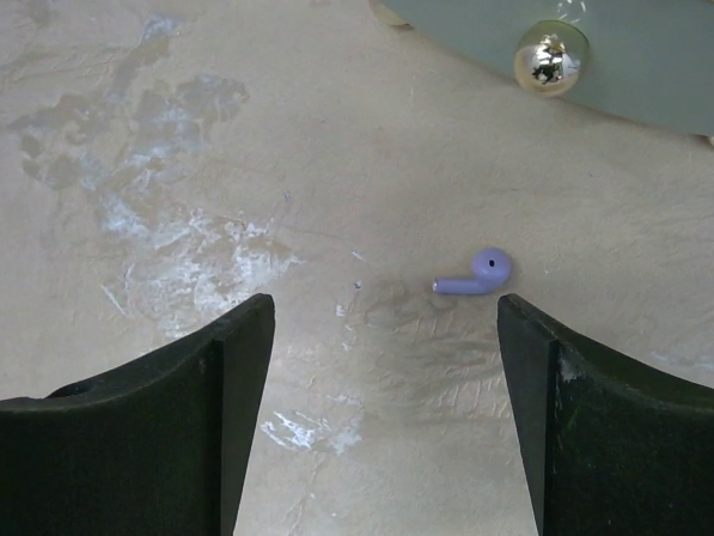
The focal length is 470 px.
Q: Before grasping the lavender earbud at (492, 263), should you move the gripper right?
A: yes
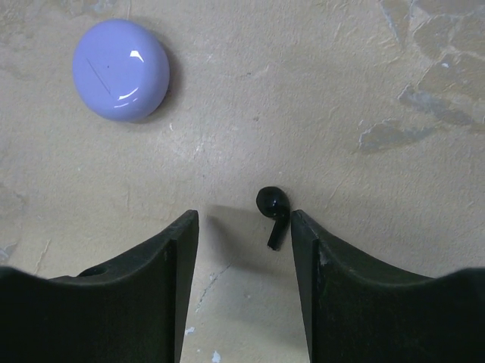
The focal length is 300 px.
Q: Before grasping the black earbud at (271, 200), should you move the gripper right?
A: yes
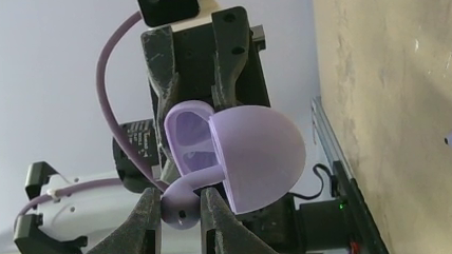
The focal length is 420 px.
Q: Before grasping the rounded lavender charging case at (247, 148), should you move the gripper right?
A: yes
